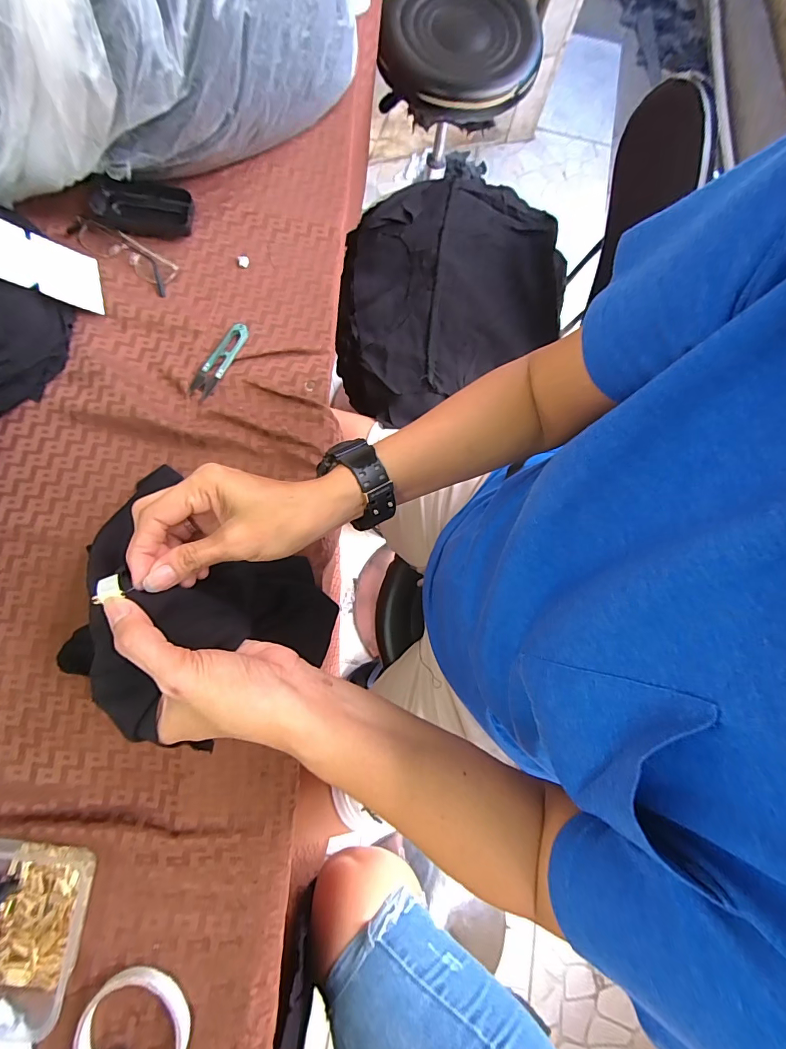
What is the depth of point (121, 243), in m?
0.459
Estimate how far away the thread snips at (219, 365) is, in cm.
45.9
